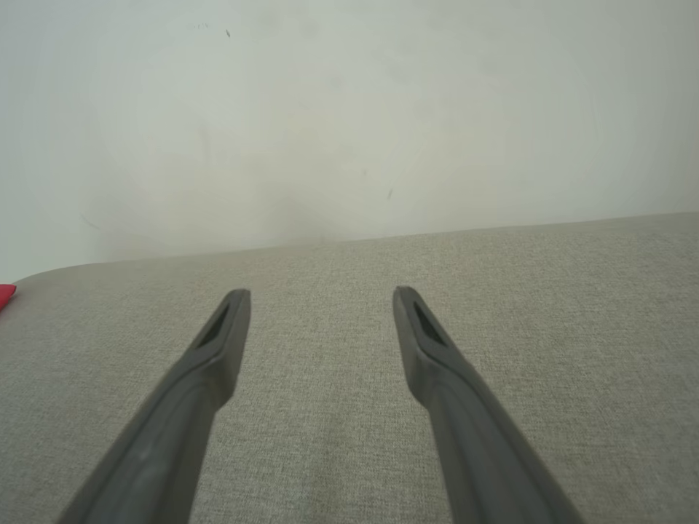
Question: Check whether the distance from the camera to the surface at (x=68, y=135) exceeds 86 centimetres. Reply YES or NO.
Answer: NO

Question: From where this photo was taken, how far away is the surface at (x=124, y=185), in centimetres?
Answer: 56.9 centimetres

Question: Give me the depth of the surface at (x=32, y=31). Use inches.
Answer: 18.5 inches

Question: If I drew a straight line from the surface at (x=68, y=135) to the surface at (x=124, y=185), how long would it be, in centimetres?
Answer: 11.4 centimetres

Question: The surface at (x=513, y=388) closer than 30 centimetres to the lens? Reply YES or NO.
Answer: YES

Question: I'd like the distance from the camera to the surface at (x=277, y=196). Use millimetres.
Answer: 535 millimetres

